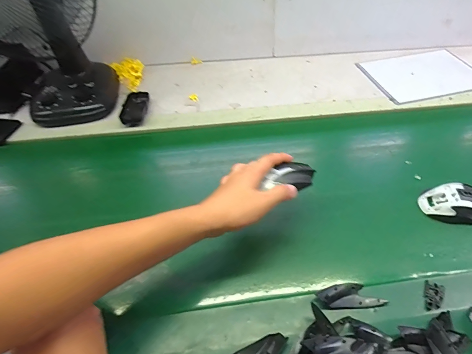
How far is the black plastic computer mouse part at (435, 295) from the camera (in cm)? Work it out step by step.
Edges: (428, 280), (428, 311)
Actual size ≈ 4.6 cm
Size in the image = 311 − 280 = 31 px
Focal length ≈ 300 px
Distance from the camera = focal length × actual size ÷ size in the image = 300 × 4.6 ÷ 31 = 44.5 cm
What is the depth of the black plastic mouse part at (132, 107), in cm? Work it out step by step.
Edges: (140, 91), (129, 127)
Actual size ≈ 8.9 cm
Size in the image = √((140 − 129)² + (127 − 91)²) = 38 px
Distance from the camera = focal length × actual size ÷ size in the image = 300 × 8.9 ÷ 38 = 70.3 cm
